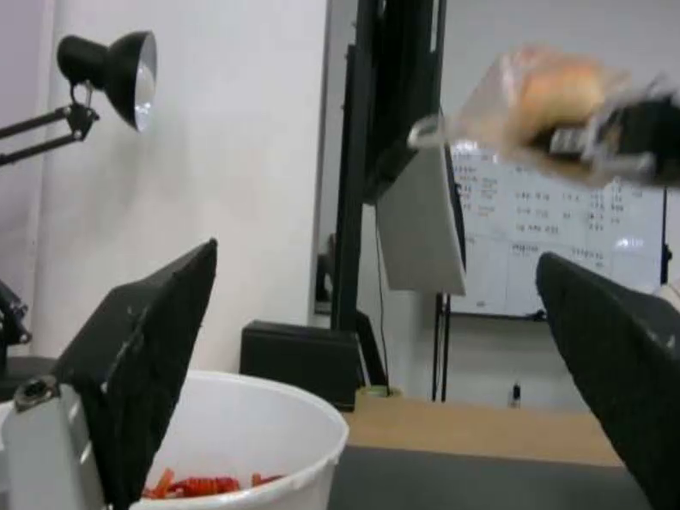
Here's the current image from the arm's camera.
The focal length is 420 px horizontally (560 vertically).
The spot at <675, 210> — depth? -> Approx. 9.6 ft
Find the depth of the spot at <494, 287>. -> Approx. 9.4 ft
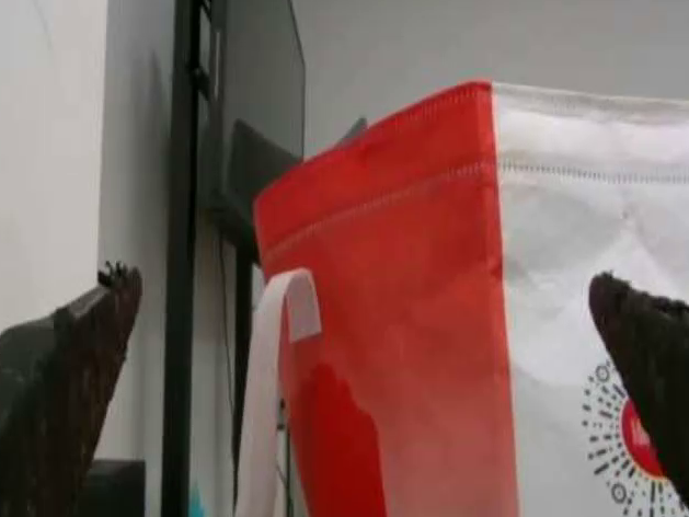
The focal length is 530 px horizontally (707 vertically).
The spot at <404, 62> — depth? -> Approx. 8.0 ft
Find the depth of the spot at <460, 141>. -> Approx. 0.6 ft
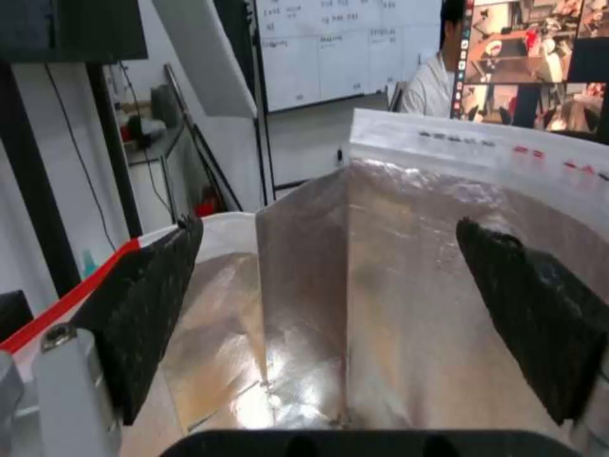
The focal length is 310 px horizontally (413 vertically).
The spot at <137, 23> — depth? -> Approx. 3.8 ft
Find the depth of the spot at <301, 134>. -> Approx. 9.1 ft
